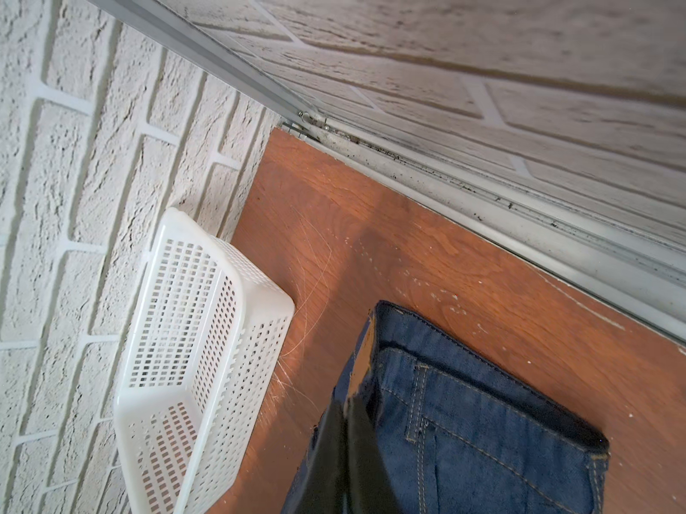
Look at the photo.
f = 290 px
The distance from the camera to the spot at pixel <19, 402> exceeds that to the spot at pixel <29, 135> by 12.1 centimeters.
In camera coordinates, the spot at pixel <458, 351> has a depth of 24.0 centimeters.
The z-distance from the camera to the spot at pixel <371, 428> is 7.9 centimeters.
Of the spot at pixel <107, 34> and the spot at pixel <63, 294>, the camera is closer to the spot at pixel <107, 34>.
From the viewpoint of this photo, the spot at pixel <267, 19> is 17.1 centimeters away.
